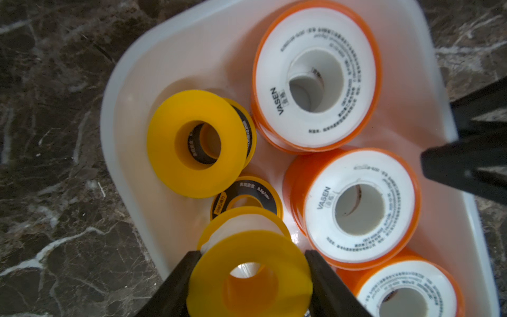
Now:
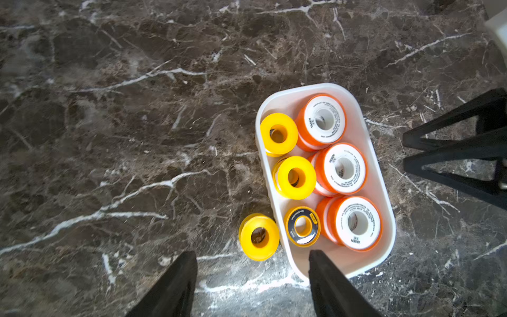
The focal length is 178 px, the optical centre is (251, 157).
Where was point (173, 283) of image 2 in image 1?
on the gripper
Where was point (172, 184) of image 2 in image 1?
[40, 263]
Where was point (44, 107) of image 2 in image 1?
out of view
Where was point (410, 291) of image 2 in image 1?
out of view
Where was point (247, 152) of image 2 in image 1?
hidden
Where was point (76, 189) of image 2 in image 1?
out of view
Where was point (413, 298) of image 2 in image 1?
out of view
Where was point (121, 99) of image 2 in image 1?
out of view
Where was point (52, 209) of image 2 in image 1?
out of view
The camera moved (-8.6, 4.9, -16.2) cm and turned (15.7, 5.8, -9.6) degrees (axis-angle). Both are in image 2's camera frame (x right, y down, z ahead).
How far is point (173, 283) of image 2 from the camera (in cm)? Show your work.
Match in image 1: it moves with the camera, so can't triangulate
Depth ≈ 7.1 cm
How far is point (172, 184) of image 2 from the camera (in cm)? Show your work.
Match in image 1: (40, 263)
Lens distortion: small, but non-square pixels can throw off triangulation
Depth ≈ 26.9 cm
